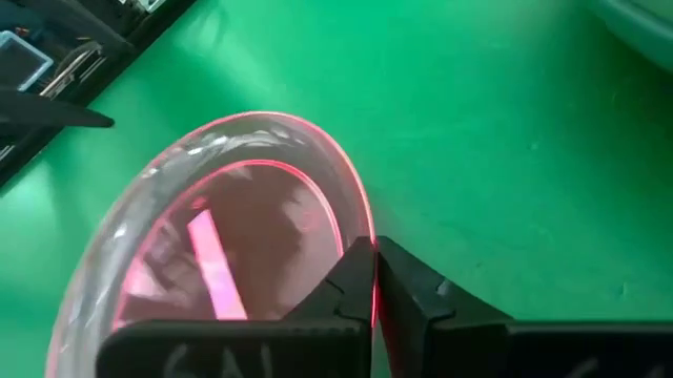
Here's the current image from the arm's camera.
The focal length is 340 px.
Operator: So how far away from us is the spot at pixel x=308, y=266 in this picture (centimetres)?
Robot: Around 13.6 centimetres.
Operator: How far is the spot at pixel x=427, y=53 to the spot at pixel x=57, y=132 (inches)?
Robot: My estimate is 14.9 inches.
